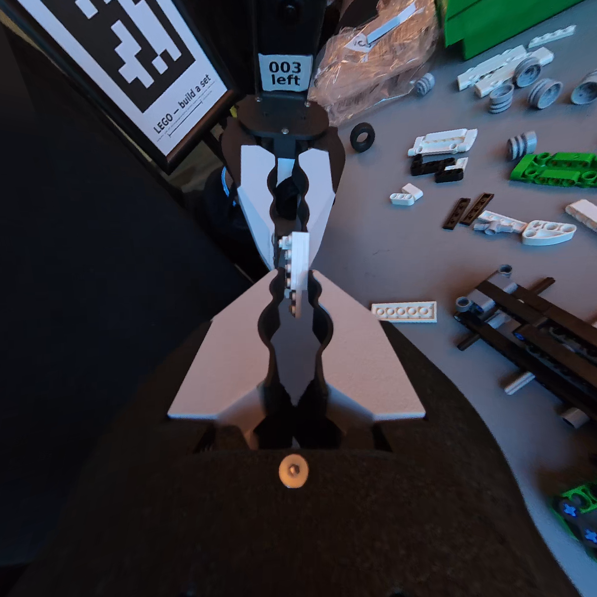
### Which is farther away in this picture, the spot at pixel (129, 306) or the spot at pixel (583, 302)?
The spot at pixel (129, 306).

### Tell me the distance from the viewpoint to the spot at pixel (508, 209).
19 cm.

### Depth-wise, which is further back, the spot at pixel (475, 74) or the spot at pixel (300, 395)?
The spot at pixel (475, 74).

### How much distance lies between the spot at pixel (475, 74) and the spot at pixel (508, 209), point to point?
19 cm.

